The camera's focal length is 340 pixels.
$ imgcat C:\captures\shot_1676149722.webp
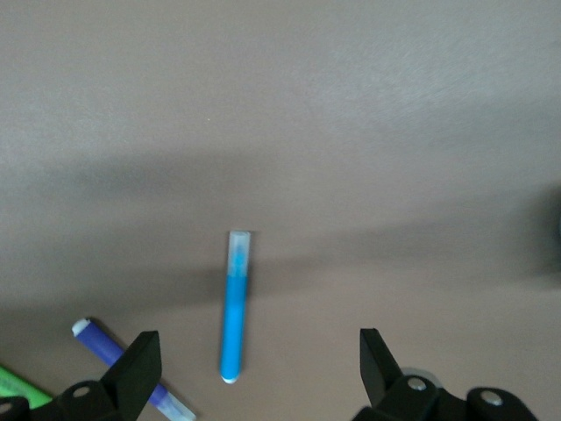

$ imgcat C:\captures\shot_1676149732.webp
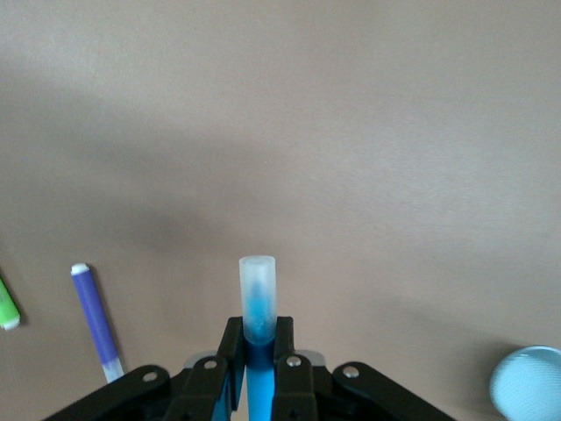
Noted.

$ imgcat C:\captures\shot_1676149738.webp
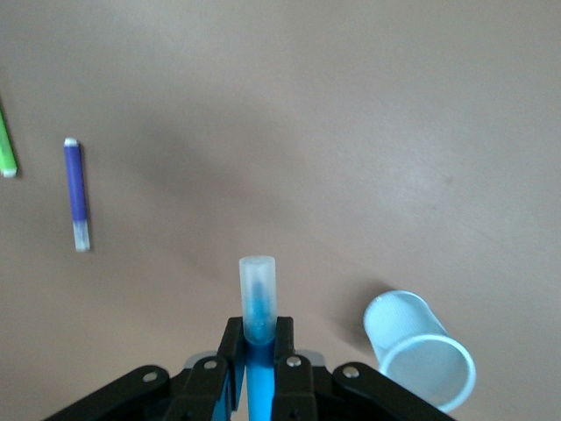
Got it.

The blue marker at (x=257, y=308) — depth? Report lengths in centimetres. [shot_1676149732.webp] 14.5 cm from the camera.
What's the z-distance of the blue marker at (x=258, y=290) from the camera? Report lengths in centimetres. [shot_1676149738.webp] Roughly 14.3 cm from the viewpoint.
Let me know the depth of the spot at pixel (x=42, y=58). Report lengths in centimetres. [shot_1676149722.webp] Depth: 23.3 cm.
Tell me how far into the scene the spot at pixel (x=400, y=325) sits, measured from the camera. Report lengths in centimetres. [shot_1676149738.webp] Around 34.4 cm.
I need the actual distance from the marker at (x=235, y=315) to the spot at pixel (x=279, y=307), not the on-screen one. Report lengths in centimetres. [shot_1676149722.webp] About 3.8 cm, straight-line.
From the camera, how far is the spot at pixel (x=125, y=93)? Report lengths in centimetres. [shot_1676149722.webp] Looks like 24.1 cm.
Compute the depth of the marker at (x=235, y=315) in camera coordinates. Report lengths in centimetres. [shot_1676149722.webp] 27.4 cm.
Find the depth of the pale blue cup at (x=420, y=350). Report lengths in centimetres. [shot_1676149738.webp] About 40.3 cm from the camera.
